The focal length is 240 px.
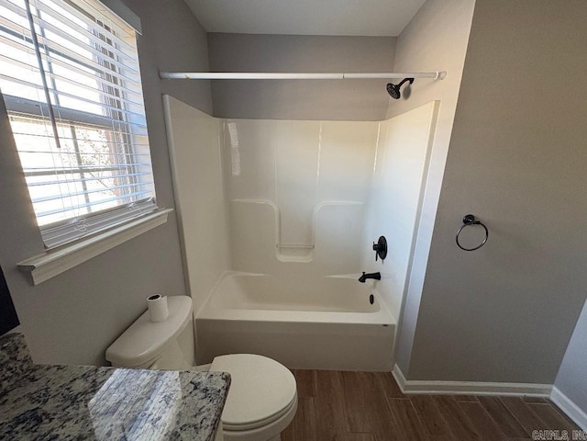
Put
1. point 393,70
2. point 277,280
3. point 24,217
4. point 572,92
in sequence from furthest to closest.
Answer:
point 277,280 > point 393,70 > point 572,92 > point 24,217

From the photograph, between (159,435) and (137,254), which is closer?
(159,435)

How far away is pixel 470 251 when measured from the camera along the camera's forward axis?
4.15ft

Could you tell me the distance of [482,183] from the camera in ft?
3.83

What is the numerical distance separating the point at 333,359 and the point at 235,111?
205 centimetres

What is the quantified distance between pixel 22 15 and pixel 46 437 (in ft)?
3.12

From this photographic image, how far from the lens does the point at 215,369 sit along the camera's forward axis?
3.74 feet

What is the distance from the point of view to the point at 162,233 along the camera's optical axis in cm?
121

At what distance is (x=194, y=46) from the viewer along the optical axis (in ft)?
5.28

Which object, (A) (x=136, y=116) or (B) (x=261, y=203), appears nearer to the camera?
(A) (x=136, y=116)

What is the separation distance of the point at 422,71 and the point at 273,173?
128cm

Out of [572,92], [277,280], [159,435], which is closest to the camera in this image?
[159,435]

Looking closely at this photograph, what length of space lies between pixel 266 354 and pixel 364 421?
2.24 feet

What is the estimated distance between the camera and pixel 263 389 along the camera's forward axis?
1056 millimetres

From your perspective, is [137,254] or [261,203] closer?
[137,254]

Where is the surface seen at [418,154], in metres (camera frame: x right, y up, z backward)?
(0.71, 0.37, -1.36)

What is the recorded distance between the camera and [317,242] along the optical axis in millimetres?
2281

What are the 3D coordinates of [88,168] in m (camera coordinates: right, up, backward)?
(-0.68, 0.17, -0.79)

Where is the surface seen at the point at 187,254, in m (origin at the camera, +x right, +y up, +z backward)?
(-0.64, -0.21, -1.44)

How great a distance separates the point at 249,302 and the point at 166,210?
138cm

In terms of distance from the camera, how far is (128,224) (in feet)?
3.06

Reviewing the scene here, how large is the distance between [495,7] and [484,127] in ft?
1.51

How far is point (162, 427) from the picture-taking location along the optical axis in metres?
0.45
